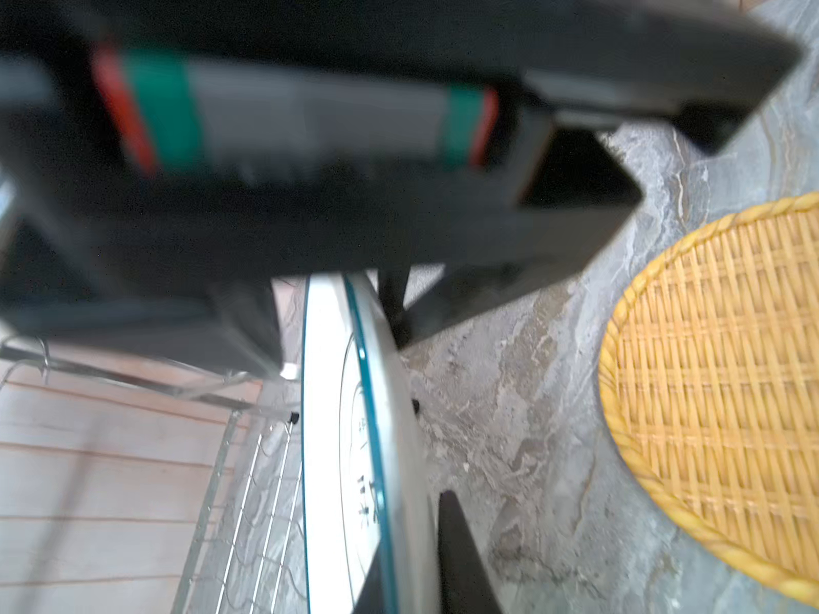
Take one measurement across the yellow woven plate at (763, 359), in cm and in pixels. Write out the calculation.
True size: about 17.6 cm
Opposite edges: (762, 205), (762, 583)
Size in pixels = 583 - 205 = 378 px
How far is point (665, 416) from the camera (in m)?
0.193
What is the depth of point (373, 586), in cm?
6.4
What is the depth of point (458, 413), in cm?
30.5
